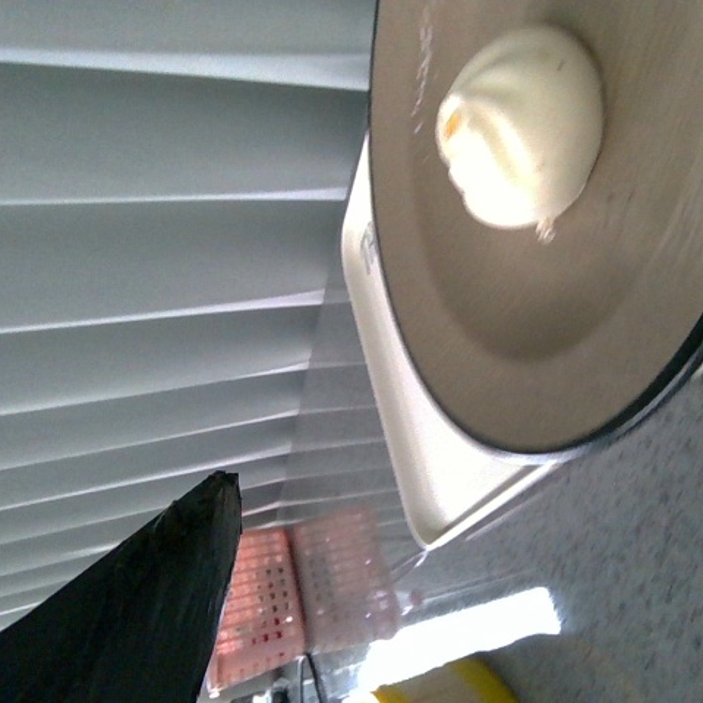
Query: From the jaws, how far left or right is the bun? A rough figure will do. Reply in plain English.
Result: The side-to-side move that centers the gripper on the bun is 0.02 m right.
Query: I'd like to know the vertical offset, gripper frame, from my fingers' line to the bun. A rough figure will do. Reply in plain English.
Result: In the wrist view, the vertical jog that puts the tool tip in line with the bun is 0.05 m up.
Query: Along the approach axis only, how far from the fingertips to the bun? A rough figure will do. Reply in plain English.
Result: Along where the gripper points, the separation between its tips and the bun is 0.09 m.
